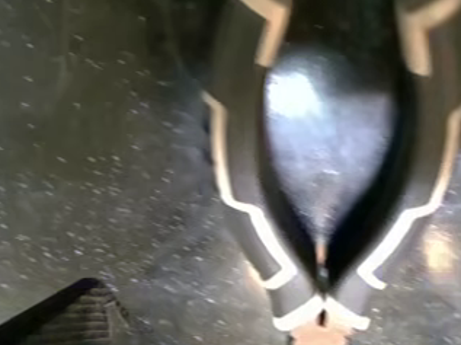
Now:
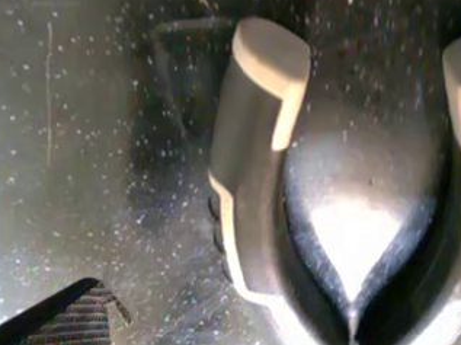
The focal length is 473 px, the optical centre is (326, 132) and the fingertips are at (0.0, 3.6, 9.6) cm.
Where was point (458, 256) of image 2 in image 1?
[409, 169]
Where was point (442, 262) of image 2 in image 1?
[396, 179]
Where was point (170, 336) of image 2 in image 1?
[158, 263]
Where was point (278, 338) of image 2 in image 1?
[257, 243]
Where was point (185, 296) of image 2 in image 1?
[173, 221]
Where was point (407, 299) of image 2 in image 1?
[368, 217]
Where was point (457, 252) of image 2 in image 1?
[408, 166]
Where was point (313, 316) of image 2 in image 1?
[287, 232]
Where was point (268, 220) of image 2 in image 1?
[254, 134]
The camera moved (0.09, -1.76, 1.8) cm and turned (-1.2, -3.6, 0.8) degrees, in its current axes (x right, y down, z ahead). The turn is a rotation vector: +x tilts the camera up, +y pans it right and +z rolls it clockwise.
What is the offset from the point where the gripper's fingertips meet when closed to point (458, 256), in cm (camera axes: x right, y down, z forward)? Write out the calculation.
Same point in image 1: (409, 169)
Lens distortion: small
Corrected for the turn = (409, 169) rotated by (1.2, 3.6, -0.8) degrees = (440, 158)
Parallax in y = 158 - 256 = -98 px
Pixels from centre = 158 - 132 = 26 px
Depth = (focal length · move down - pixels from centre · move ahead) / parallax = (473 · (-1.76) - 26 · 1.8) / (-98) = (-832.48 - 46.8) / (-98) = -879.28 / (-98) = 9.0 cm
Right of the camera = (x - centre x) · depth / focal length = (458 - 326) · 9.0 / 473 = 2.5 cm
Down from the camera = (y - centre y) · depth / focal length = (256 - 132) · 9.0 / 473 = 2.4 cm
Offset = (right, down, depth) - fingertips = (2.5, 2.4, 9.0) - (0.0, 3.6, 9.6) = (2.5, -1.2, -0.6) cm
Would the fingertips close on that exact spot? maybe
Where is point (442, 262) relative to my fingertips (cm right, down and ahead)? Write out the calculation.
Same point in image 1: (396, 179)
Lens distortion: small
Corrected for the turn = (396, 179) rotated by (1.2, 3.6, -0.8) degrees = (427, 168)
Parallax in y = 168 - 262 = -94 px
Pixels from centre = 168 - 132 = 36 px
Depth = (focal length · move down - pixels from centre · move ahead) / parallax = (473 · (-1.76) - 36 · 1.8) / (-94) = (-832.48 - 64.8) / (-94) = -897.28 / (-94) = 9.5 cm
Right of the camera = (x - centre x) · depth / focal length = (442 - 326) · 9.5 / 473 = 2.3 cm
Down from the camera = (y - centre y) · depth / focal length = (262 - 132) · 9.5 / 473 = 2.6 cm
Offset = (right, down, depth) - fingertips = (2.3, 2.6, 9.5) - (0.0, 3.6, 9.6) = (2.3, -1.0, -0.1) cm
Would the fingertips close on that exact spot? maybe
